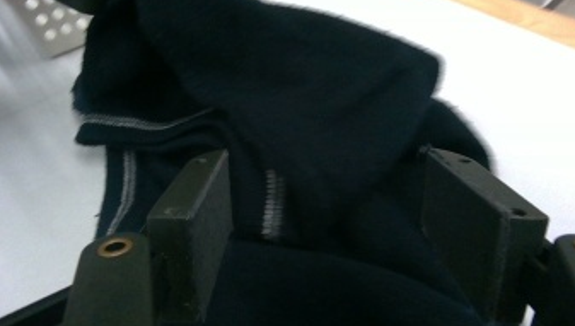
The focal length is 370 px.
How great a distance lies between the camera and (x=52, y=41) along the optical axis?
1.142 feet

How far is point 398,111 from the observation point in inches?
8.21

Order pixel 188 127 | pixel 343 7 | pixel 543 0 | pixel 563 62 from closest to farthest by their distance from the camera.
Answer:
pixel 188 127
pixel 563 62
pixel 343 7
pixel 543 0

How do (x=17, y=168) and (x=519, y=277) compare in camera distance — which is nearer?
(x=519, y=277)

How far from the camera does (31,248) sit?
0.232m

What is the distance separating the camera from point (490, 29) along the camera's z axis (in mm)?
364

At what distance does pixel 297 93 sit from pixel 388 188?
0.076m

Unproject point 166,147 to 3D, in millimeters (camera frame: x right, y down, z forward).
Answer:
(-79, -10, 244)

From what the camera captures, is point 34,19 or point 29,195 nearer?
point 29,195

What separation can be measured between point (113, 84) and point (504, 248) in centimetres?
25.0

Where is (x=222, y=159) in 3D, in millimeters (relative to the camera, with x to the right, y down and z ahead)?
(-18, -1, 103)

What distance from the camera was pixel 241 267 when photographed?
18.6 centimetres

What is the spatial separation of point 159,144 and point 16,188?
11.2cm

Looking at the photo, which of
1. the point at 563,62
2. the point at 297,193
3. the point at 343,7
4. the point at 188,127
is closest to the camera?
the point at 297,193

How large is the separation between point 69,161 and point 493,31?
40.0cm

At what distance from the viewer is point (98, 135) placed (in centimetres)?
25.7

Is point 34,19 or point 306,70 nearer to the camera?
point 306,70

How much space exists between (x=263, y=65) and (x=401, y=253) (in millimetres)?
129

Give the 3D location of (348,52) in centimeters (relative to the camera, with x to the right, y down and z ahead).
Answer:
(3.6, -6.4, 21.3)

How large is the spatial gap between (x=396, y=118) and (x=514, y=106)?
0.149 metres

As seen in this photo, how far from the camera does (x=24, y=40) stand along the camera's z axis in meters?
0.377

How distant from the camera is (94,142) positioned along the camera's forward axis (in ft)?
0.851

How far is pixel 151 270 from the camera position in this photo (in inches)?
2.47
